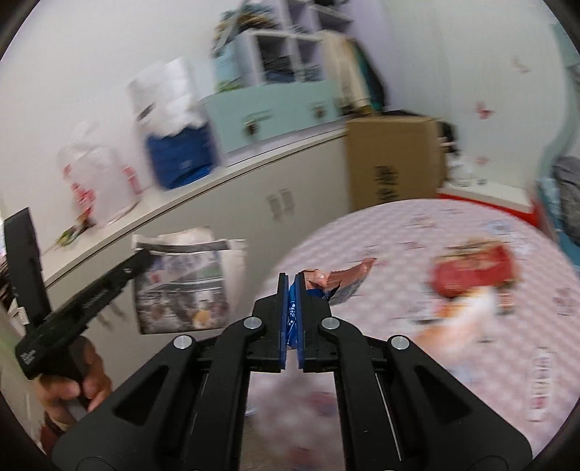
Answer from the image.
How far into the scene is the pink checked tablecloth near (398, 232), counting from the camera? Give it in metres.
0.365m.
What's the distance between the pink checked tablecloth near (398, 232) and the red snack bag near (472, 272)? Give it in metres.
0.172m.
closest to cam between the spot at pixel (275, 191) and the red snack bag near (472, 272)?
The red snack bag near (472, 272).
